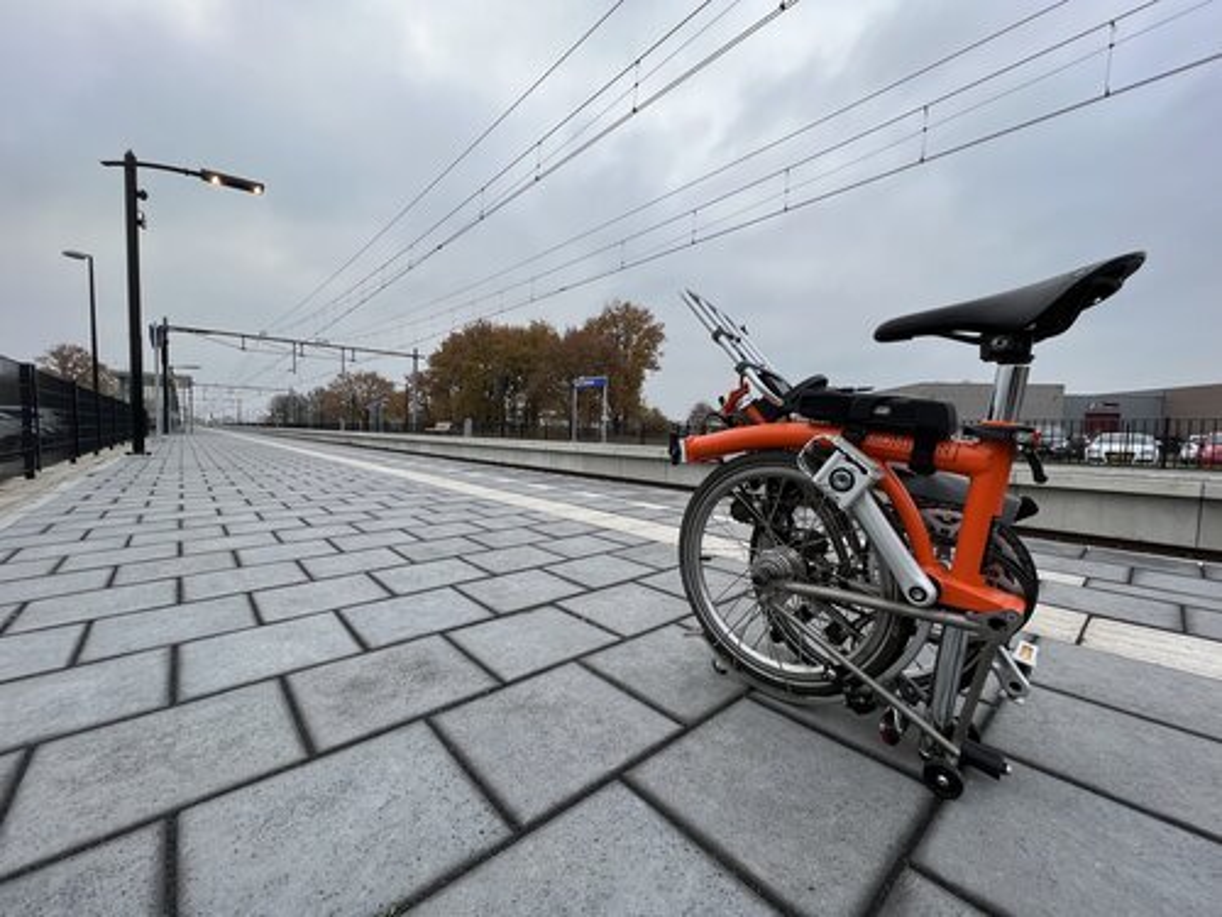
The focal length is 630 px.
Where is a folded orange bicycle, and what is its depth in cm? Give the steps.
Location: (881, 526)
Opposite edges: (827, 693), (949, 306)
Size in pixels = √((949 − 827)² + (693 − 306)²) = 406 px
Physical size ≈ 54.1 cm
Distance from the camera = focal length × physical size ÷ size in pixels = 630 × 54.1 ÷ 406 = 83.9 cm
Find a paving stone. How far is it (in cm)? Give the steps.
Location: (551, 737)
Opposite edges: (460, 749), (668, 720)
Size in pixels = √((668 − 460)² + (749 − 720)²) = 210 px
Physical size ≈ 28.0 cm
Distance from the camera = focal length × physical size ÷ size in pixels = 630 × 28.0 ÷ 210 = 84.0 cm
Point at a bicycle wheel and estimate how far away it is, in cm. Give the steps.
Location: (778, 548)
Opposite edges: (712, 473), (841, 688)
Size in pixels = √((841 − 712)² + (688 − 473)²) = 251 px
Physical size ≈ 38.9 cm
Distance from the camera = focal length × physical size ÷ size in pixels = 630 × 38.9 ÷ 251 = 97.6 cm
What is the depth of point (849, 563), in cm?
89.3
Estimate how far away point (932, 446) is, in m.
0.795
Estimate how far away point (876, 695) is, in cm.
81.3
